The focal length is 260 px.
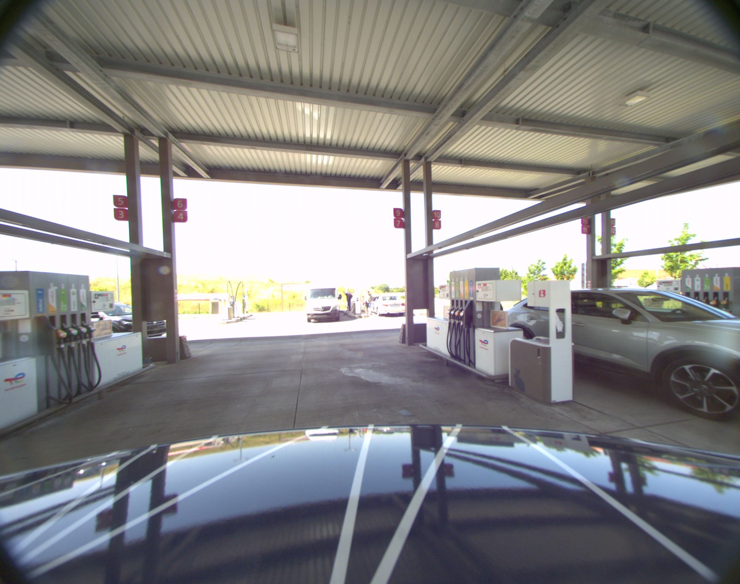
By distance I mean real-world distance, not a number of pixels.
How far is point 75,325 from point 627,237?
101ft

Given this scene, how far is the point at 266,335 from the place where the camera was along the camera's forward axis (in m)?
11.6

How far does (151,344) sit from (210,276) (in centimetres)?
5253

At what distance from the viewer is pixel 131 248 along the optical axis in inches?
242

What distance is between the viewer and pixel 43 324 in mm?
3565

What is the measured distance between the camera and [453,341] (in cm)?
549

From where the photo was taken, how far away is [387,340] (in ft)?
31.3

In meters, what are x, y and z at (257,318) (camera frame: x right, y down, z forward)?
(-8.41, 1.71, 19.15)

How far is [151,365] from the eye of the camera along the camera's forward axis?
21.5ft

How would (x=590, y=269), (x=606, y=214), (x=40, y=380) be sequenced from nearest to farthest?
(x=606, y=214) < (x=40, y=380) < (x=590, y=269)

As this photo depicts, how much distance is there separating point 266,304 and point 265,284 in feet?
41.8

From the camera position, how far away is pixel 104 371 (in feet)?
14.8

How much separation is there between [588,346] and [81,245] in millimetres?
8048

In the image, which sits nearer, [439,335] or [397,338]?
[439,335]

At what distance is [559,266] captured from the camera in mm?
28448

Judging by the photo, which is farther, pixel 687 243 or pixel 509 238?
pixel 687 243

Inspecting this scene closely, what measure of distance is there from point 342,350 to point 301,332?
15.4 feet

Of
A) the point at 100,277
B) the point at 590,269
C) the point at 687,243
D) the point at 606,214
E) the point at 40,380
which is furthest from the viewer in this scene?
the point at 100,277

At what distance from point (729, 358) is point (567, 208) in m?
2.33

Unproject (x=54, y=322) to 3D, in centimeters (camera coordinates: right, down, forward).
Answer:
(-453, 39, 371)

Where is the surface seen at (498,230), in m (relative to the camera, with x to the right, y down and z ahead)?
(1.86, -0.94, 3.82)

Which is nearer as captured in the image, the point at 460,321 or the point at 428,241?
the point at 460,321

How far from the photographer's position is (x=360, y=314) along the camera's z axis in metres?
17.7
